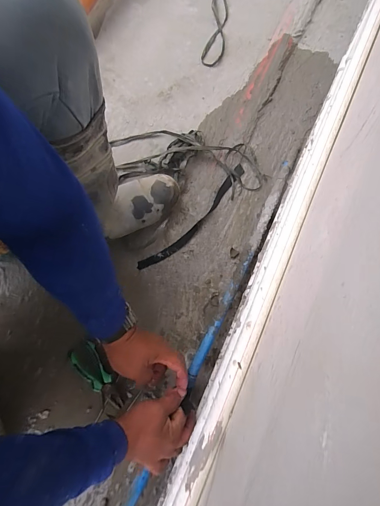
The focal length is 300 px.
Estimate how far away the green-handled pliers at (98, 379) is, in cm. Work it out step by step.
Edges: (78, 343), (120, 409)
Real span across the view ~ 16.5 cm
Apparent span = sqrt((120 - 78)**2 + (409 - 343)**2) = 78 px
Depth = focal length * real span / apparent span = 300 * 16.5 / 78 = 63.5 cm
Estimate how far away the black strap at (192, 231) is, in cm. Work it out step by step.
Edges: (139, 271), (243, 170)
Real span across the view ~ 35.1 cm
Apparent span = sqrt((243 - 139)**2 + (271 - 170)**2) = 145 px
Depth = focal length * real span / apparent span = 300 * 35.1 / 145 = 72.6 cm
